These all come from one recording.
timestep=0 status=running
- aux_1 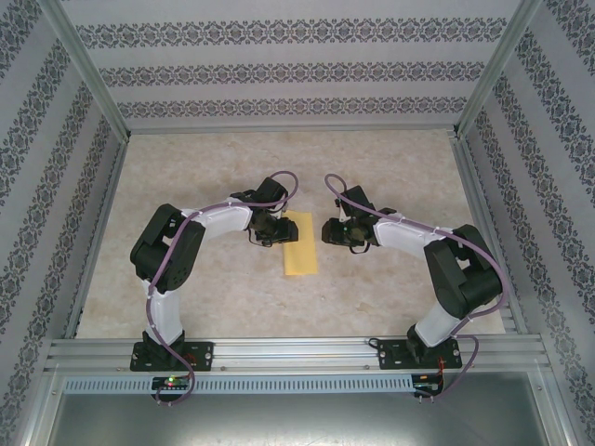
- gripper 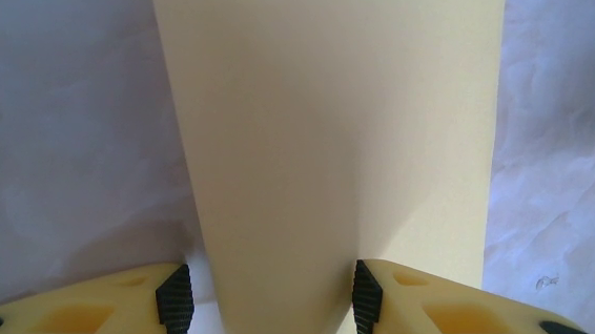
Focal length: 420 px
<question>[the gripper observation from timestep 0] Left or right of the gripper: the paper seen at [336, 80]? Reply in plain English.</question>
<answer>To bring the tool in line with the paper seen at [336, 80], nudge it right.</answer>
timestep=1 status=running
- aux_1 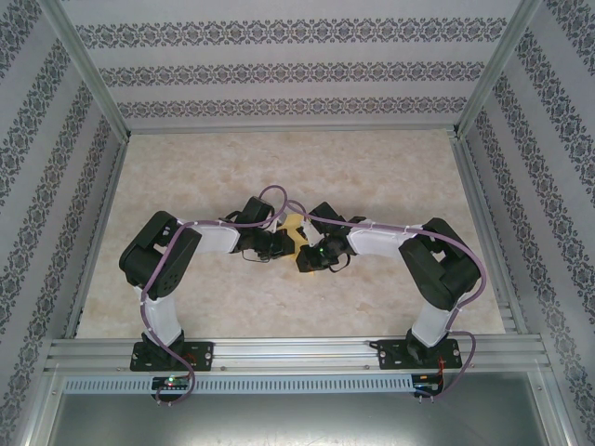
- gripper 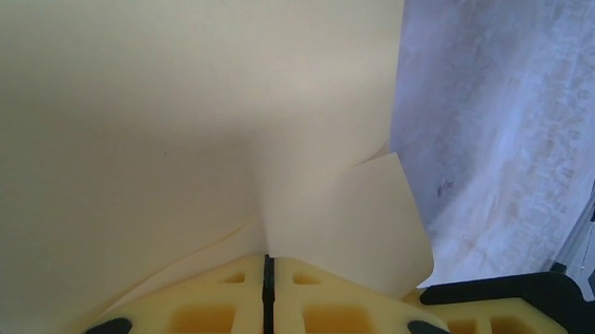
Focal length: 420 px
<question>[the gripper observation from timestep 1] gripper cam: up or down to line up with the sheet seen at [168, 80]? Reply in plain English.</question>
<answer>In the wrist camera image, pointing straight at the sheet seen at [168, 80] requires the gripper to move up.</answer>
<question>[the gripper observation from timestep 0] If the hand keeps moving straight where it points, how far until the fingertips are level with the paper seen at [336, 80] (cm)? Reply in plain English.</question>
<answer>The paper seen at [336, 80] lies ahead of the gripper tips, along the gripper axis, by 1.9 centimeters.</answer>
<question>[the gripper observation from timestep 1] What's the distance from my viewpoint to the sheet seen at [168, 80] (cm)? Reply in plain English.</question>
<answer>The z-distance from the camera to the sheet seen at [168, 80] is 6.8 centimeters.</answer>
